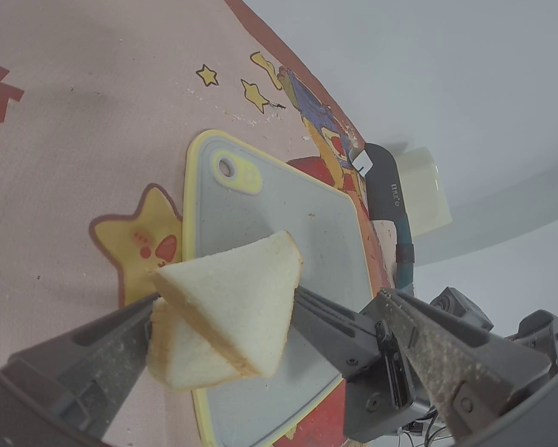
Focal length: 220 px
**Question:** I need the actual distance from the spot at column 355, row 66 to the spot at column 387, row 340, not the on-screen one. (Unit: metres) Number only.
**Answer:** 0.460

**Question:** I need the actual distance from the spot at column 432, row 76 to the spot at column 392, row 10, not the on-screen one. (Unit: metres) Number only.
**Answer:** 0.196

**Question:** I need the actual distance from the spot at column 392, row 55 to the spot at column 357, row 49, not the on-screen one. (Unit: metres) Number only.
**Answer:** 0.076

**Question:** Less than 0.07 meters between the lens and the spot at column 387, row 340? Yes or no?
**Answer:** No.

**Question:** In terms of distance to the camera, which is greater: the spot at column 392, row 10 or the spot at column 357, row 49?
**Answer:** spot at column 357, row 49

